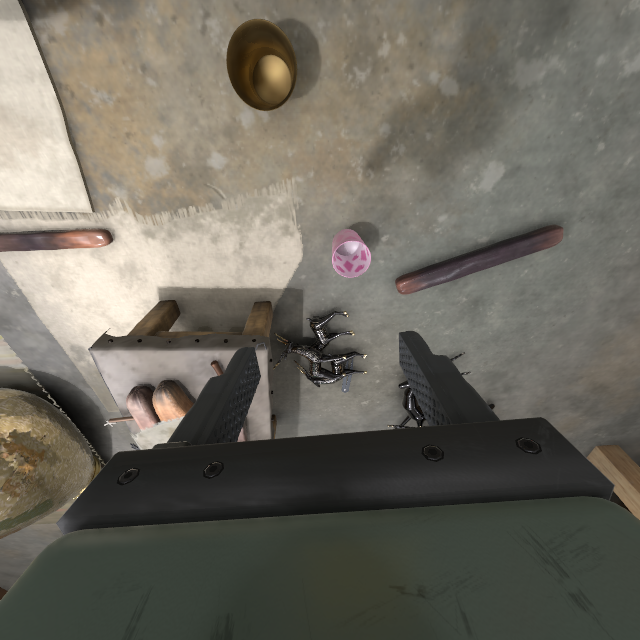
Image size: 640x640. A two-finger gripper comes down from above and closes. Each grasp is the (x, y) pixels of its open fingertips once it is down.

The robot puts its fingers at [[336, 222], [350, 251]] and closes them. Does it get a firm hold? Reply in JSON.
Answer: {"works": true}

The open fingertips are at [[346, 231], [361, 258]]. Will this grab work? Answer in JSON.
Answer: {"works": false, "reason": "blocked"}

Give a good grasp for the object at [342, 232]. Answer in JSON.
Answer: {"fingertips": [[326, 251], [364, 225]]}

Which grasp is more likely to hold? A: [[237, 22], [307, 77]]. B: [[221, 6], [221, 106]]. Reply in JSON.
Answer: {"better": "A", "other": "slips"}

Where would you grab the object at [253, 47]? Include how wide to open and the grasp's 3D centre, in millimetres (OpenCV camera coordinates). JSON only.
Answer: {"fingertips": [[240, 104], [291, 36]], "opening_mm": 90, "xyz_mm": [-65, -293, 342]}

